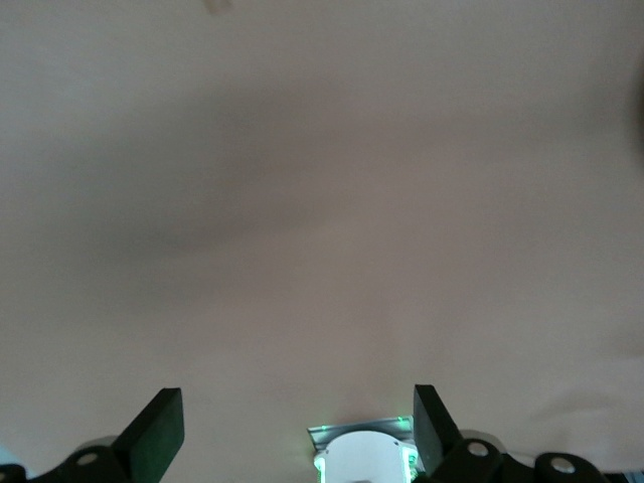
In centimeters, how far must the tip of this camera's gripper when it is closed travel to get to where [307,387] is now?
48.1

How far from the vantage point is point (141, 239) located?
19.06 inches

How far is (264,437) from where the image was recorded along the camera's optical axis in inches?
27.06

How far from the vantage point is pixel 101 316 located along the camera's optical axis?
1.809 feet

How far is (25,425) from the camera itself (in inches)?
27.02

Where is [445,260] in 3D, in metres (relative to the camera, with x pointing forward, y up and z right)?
(0.488, -0.018, 0.150)

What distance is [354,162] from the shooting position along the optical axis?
42.6 cm

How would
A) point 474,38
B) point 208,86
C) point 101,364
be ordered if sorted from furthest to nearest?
point 101,364, point 208,86, point 474,38

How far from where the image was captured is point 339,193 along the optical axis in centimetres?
44.5

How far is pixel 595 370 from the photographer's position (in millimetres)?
578

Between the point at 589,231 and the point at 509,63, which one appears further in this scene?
the point at 589,231

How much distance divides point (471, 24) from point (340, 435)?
632 millimetres

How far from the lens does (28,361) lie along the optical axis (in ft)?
1.98

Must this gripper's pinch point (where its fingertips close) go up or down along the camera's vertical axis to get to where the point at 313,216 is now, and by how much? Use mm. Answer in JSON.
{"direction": "up", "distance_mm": 97}

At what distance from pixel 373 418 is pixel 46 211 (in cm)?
56.3

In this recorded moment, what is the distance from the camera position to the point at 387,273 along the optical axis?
50.0 centimetres

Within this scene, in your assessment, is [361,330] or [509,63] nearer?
[509,63]

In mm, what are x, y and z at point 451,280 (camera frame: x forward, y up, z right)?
(503, -44, 163)

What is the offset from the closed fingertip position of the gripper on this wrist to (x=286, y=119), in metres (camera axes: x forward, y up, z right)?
(0.240, 0.194, -0.030)

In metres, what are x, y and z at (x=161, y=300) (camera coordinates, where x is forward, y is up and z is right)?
(0.533, -0.075, -0.224)

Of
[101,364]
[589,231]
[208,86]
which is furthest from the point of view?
[101,364]

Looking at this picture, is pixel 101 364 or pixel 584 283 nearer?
pixel 584 283

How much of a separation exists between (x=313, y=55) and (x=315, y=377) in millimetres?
450

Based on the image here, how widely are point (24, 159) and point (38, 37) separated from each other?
0.14 m

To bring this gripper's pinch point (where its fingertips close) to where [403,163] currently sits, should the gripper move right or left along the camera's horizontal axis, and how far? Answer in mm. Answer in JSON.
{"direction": "right", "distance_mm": 95}

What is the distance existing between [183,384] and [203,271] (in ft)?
0.76

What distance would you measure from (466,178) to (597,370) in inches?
15.37
